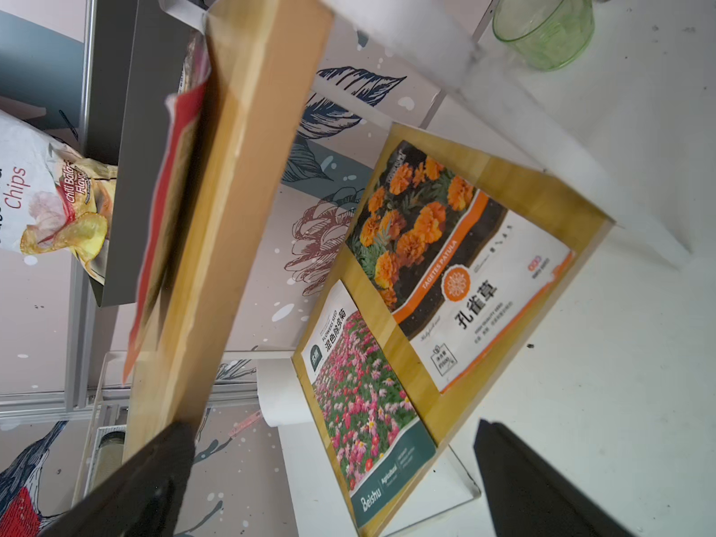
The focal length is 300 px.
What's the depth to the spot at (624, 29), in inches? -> Roughly 12.2 in
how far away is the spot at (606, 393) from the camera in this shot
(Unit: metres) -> Roughly 0.279 m
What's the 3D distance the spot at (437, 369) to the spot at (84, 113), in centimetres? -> Roughly 43.8 cm
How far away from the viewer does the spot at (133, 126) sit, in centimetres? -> Roughly 24.2 cm
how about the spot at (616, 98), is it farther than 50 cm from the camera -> Nope
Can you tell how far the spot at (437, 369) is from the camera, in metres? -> Roughly 0.215 m
